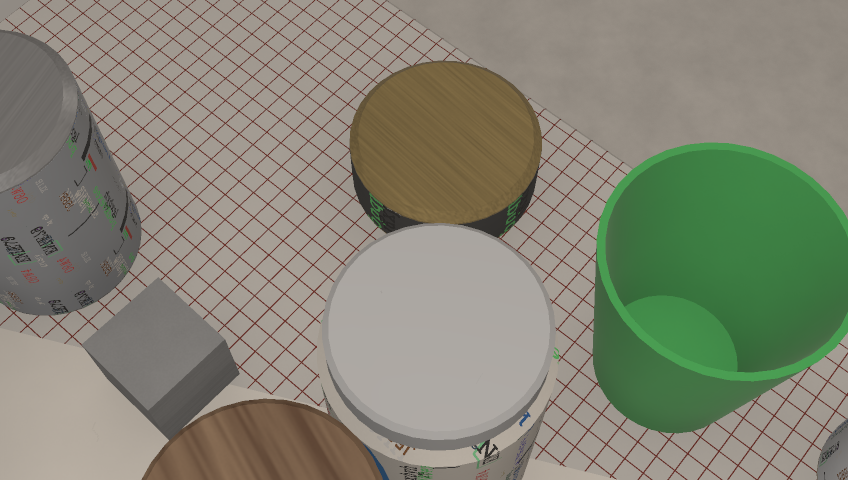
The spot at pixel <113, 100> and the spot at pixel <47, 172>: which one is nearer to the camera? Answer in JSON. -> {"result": "spot at pixel <47, 172>"}
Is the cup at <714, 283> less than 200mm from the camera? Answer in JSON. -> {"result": false}
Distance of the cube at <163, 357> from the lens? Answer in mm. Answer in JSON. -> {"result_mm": 415}
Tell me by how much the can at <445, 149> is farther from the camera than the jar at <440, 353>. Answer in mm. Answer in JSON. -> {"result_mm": 144}
